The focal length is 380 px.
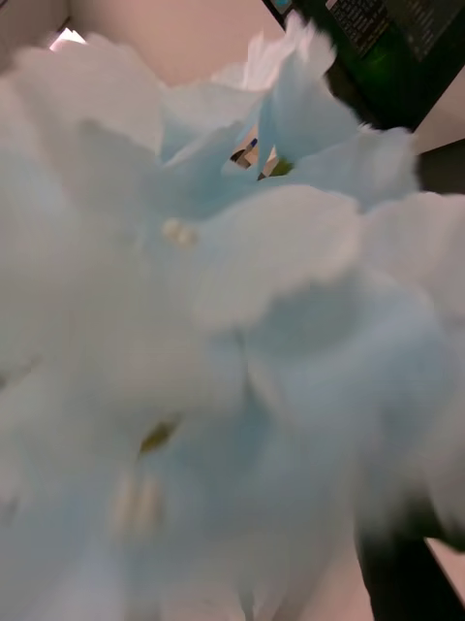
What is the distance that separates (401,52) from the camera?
0.87m

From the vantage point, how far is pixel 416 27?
869 millimetres

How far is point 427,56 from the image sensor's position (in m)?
0.89

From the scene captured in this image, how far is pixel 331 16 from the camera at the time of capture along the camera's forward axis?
32.11 inches

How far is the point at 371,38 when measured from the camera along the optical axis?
0.85 m

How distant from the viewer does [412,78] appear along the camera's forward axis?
88.9 cm

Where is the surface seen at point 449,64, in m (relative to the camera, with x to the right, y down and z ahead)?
(0.537, -0.597, 0.910)

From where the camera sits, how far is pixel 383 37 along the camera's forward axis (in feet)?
2.80

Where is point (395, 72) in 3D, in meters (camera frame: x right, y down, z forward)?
(0.391, -0.557, 0.876)

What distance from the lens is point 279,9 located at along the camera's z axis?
0.79 metres

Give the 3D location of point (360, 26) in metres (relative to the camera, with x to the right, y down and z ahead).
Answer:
(0.296, -0.632, 0.835)

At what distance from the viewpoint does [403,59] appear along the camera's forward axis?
87.5 cm
